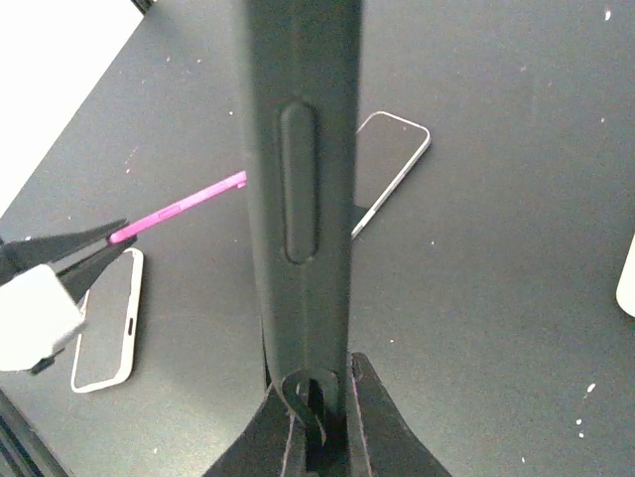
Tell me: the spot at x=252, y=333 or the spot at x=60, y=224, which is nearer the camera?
Should be the spot at x=252, y=333.

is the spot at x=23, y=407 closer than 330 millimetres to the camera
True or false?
False

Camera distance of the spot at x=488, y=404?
That's 245 millimetres.

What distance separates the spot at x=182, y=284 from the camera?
That's 408 millimetres.

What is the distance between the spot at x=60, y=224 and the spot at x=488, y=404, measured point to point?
About 600 millimetres, straight-line.

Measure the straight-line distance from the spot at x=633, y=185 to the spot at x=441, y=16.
About 265 millimetres.

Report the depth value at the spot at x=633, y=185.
It's roughly 263 millimetres from the lens.

